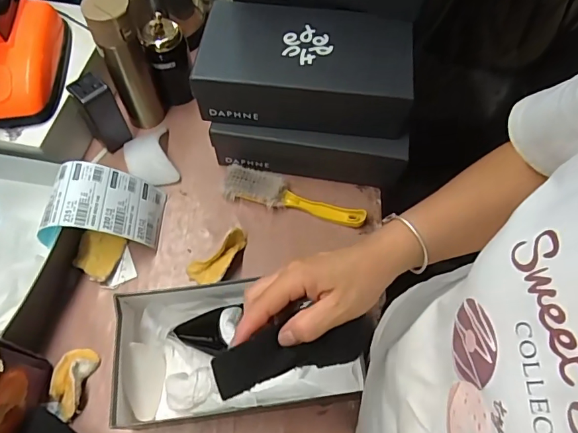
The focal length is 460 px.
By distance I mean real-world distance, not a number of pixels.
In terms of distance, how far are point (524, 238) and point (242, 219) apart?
51.1 cm

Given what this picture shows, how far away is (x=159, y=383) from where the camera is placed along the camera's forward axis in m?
0.60

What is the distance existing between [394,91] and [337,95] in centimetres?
7.4

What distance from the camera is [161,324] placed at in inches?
24.56

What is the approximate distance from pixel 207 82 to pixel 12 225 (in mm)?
358

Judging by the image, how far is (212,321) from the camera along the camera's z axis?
0.63 meters

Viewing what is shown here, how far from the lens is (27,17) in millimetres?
660

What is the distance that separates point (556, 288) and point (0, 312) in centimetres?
64.9

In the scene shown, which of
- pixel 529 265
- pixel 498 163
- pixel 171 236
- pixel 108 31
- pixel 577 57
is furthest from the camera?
pixel 577 57

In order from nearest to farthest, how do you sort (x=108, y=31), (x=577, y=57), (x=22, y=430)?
(x=22, y=430) < (x=108, y=31) < (x=577, y=57)

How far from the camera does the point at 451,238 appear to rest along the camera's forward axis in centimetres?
39.9

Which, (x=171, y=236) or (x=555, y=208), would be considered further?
(x=171, y=236)

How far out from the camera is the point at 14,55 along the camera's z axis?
631mm

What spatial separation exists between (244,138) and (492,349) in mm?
489

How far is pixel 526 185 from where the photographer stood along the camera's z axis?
1.280 feet

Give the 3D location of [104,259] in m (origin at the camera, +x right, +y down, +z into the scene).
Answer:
(-0.273, 0.063, 0.670)

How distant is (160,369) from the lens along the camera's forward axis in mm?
613

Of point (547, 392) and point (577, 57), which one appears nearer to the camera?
point (547, 392)

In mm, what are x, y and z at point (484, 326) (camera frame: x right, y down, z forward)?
(119, 67, 285)

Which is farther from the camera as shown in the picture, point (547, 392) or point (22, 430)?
point (22, 430)

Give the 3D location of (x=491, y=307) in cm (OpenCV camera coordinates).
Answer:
(12.3, 5.5, 28.5)

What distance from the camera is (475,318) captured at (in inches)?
11.62

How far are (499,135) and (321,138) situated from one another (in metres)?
0.76
